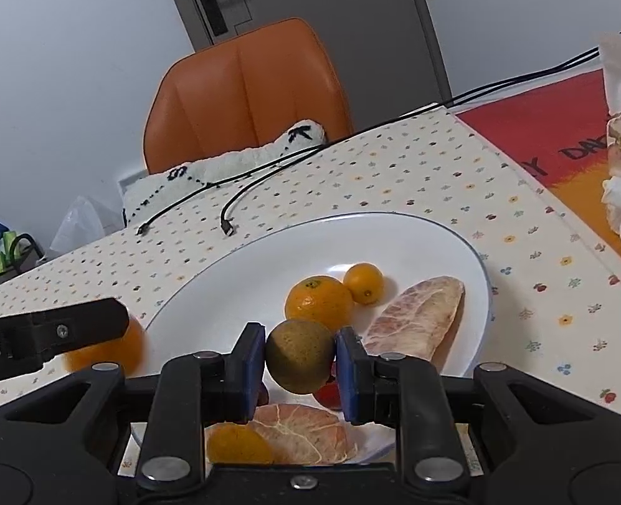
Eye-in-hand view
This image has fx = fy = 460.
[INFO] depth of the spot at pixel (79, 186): 1.738 m
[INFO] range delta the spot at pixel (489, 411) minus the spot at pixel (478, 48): -1.239 m
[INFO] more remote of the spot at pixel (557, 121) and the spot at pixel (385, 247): the spot at pixel (557, 121)
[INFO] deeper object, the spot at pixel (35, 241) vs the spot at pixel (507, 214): the spot at pixel (35, 241)
